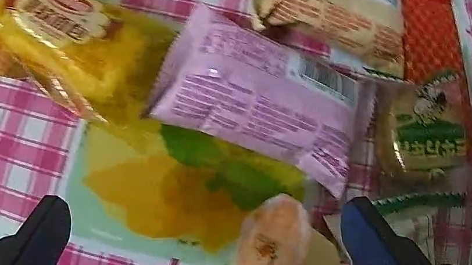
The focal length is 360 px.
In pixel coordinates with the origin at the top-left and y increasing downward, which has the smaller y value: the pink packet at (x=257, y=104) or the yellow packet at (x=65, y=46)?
the yellow packet
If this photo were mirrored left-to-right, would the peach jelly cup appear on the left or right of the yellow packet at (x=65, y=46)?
left
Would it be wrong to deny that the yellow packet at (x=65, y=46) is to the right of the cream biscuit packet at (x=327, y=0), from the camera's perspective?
no
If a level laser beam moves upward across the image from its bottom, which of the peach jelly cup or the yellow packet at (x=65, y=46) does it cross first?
the peach jelly cup
